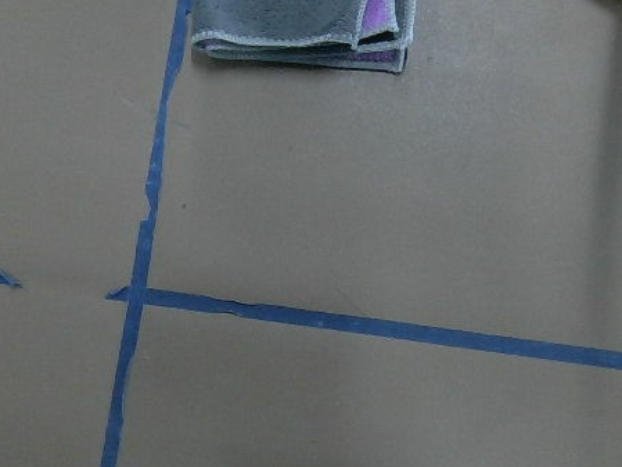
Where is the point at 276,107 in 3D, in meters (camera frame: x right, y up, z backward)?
(-0.021, 0.077, -0.396)

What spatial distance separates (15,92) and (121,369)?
18.7cm

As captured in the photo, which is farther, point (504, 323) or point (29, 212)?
point (29, 212)

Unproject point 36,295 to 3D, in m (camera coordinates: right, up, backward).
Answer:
(-0.168, -0.038, -0.394)

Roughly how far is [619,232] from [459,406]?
13.8 centimetres

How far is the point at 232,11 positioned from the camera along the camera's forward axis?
389mm

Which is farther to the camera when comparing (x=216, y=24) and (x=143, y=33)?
(x=143, y=33)

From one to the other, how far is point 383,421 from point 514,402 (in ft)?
0.25

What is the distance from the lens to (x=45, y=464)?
381 mm

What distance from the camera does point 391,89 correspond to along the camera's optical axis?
39.2 cm

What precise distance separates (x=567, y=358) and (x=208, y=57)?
0.28m

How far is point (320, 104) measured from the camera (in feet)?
1.29

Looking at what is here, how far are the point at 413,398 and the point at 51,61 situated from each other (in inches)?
12.02

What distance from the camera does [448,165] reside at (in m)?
0.38

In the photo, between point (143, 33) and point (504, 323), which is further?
point (143, 33)

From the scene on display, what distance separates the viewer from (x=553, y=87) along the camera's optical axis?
0.38 metres

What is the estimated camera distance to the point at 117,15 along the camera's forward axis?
41.1cm

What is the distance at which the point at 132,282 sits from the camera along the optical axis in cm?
39.1

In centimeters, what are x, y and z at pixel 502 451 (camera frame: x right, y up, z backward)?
(11.0, -12.5, -36.1)

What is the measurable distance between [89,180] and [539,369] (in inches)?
11.54

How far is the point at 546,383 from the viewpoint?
364 millimetres
